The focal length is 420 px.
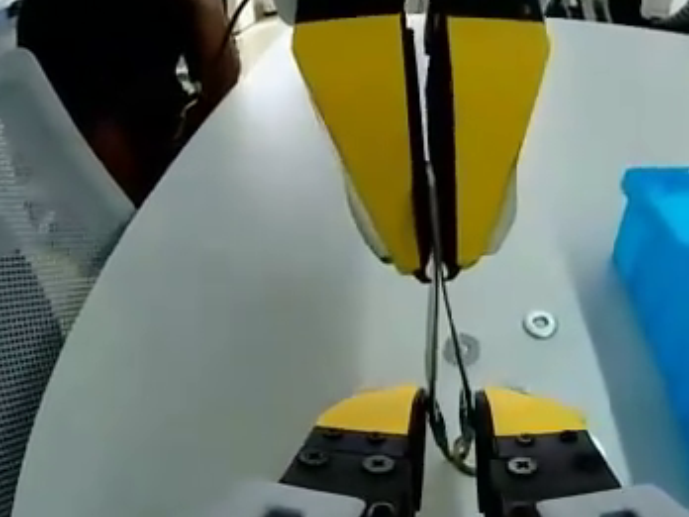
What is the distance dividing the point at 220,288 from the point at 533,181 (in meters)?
0.20

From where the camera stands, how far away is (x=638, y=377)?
0.465ft

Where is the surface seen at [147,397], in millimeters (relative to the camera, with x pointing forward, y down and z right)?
(176, 66, -96)

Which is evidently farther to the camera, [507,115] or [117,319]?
[117,319]

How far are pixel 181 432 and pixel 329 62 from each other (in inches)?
6.32

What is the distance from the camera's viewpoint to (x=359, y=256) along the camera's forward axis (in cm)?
22.4

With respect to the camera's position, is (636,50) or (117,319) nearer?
(117,319)

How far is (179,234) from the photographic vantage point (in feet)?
0.85

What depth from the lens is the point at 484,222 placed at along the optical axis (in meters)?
0.07

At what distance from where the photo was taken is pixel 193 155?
13.20 inches

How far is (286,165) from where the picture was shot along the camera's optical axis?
30.3cm

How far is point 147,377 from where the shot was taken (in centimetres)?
18.4

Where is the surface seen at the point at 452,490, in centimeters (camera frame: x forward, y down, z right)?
(13.1, 8.4, 3.3)

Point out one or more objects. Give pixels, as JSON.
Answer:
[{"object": "tweezers", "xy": [432, 347]}]

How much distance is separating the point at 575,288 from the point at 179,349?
0.20m

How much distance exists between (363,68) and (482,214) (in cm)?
3.3

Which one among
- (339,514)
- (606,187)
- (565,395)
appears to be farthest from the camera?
(606,187)

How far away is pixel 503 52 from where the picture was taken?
0.07 m
